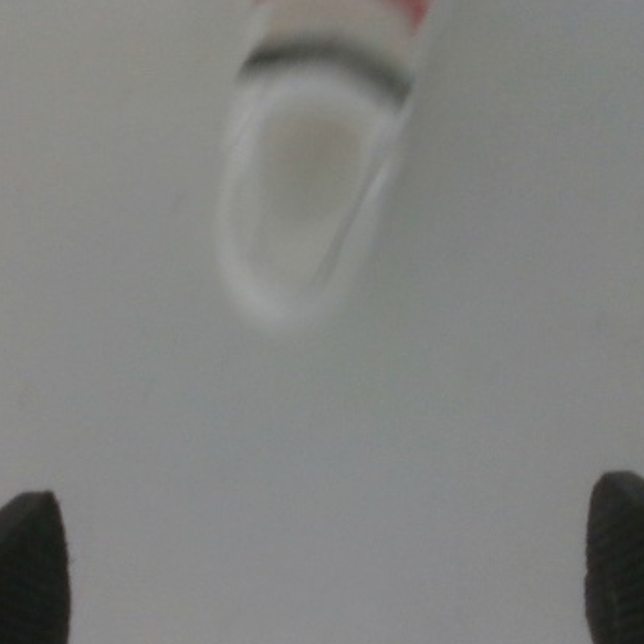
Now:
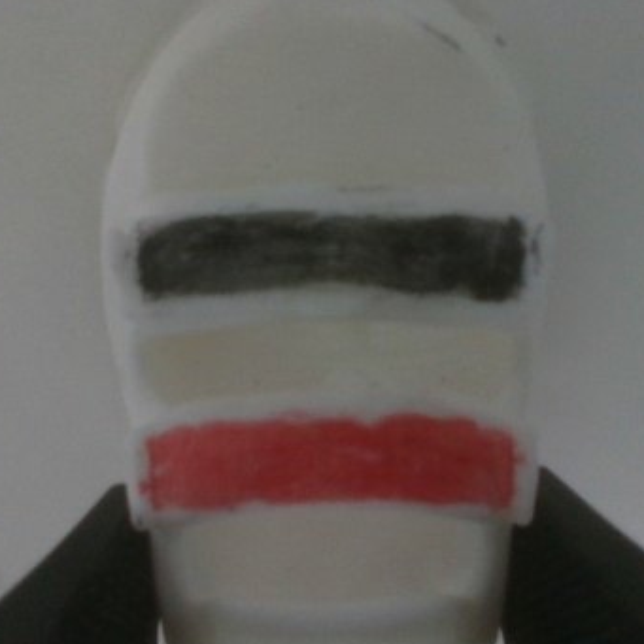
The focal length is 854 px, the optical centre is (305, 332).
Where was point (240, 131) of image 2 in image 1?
out of view
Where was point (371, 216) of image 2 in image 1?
out of view
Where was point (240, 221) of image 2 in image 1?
out of view
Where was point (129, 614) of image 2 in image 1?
on the gripper
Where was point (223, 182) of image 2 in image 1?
out of view
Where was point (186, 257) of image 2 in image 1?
out of view
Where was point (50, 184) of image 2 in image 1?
out of view
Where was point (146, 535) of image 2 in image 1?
on the gripper
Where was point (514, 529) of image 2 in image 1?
on the gripper
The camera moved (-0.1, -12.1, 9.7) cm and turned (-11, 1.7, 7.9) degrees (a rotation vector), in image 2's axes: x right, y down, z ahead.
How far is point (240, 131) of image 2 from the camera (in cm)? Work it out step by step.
In image 1: out of view, so can't triangulate
Estimated depth ≈ 8.9 cm
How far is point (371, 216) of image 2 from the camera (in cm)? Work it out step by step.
In image 1: out of view, so can't triangulate
Estimated depth ≈ 8.7 cm
